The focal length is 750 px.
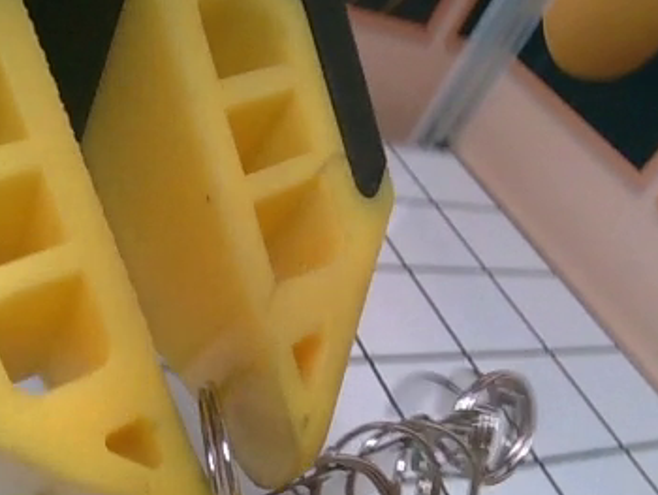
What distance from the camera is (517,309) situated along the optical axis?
0.70 m

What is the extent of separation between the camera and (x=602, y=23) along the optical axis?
821 millimetres

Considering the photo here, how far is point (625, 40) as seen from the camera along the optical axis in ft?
2.63

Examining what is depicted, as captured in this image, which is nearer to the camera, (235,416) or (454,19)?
(235,416)

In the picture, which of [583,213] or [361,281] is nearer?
[361,281]

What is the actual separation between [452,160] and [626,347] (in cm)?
28.5

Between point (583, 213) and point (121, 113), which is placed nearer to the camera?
point (121, 113)

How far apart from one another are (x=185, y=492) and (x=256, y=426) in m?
0.02

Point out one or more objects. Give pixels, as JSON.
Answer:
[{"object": "keyring", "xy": [224, 490]}]

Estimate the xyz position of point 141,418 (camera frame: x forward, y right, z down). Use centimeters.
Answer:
(7.4, -1.9, 1.8)

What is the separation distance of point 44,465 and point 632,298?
778mm

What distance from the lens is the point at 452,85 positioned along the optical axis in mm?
932

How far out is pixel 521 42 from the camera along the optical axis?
90.2 cm

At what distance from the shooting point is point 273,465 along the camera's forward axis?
0.09 metres

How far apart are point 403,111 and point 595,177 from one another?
0.24 meters

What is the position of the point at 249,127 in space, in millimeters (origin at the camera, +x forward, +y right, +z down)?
(89, -10, -14)

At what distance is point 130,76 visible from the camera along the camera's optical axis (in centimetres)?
8.9

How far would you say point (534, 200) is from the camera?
0.87 metres
